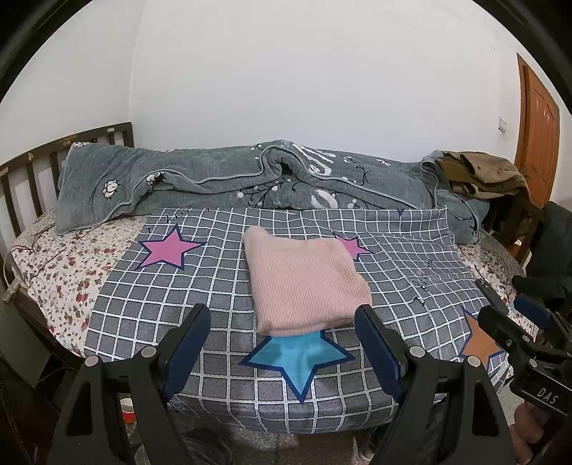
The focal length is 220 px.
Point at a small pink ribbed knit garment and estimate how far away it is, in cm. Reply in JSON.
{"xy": [308, 286], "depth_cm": 35.1}
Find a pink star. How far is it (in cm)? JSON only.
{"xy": [169, 249], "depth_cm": 48.3}
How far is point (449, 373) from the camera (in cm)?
5.4
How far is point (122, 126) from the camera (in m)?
0.81
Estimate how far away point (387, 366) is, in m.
0.07
